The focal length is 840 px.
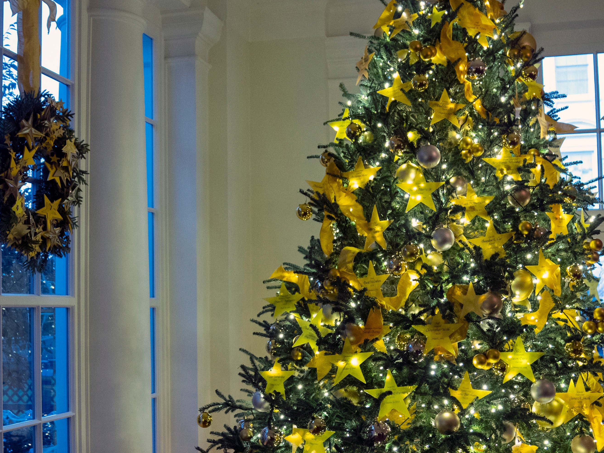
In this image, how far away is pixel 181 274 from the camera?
15.5ft

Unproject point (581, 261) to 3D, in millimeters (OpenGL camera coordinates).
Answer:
(1128, -146, -3472)

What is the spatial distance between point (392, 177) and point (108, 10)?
5.26 feet

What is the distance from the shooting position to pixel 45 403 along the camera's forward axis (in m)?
3.48

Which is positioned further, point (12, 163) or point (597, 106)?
point (597, 106)

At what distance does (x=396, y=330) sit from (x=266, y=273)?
2243 mm

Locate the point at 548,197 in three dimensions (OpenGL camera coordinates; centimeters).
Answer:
(92, 10, -323)

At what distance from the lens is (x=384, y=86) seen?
3444 mm

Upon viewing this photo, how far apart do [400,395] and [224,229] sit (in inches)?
89.6

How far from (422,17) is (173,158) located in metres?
1.90

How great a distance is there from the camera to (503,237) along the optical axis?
305 cm

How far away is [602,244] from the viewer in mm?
3387

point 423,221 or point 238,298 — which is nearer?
point 423,221

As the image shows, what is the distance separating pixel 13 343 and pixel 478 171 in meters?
1.93

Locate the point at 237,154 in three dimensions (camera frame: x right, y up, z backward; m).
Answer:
(-0.40, 0.43, -5.15)

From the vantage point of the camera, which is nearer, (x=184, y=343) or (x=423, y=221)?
(x=423, y=221)

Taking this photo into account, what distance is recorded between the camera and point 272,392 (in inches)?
126

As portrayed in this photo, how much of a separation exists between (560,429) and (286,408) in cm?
102

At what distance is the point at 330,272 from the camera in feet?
10.4

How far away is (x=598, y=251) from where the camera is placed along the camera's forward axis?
11.3 ft

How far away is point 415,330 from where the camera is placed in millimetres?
3006
